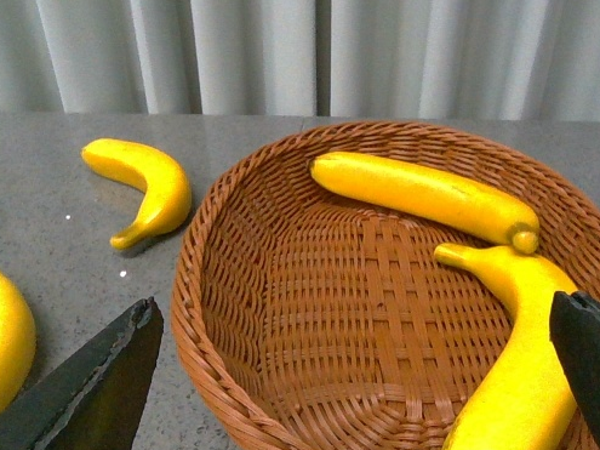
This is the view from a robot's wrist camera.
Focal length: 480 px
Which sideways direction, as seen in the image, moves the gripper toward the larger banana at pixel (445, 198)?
right
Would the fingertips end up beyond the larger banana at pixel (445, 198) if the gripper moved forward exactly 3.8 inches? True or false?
false
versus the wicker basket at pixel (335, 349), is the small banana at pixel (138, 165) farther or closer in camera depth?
farther
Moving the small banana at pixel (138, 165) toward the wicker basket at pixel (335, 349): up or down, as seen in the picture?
down
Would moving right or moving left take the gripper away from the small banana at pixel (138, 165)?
right
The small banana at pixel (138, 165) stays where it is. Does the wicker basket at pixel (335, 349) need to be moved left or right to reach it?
left
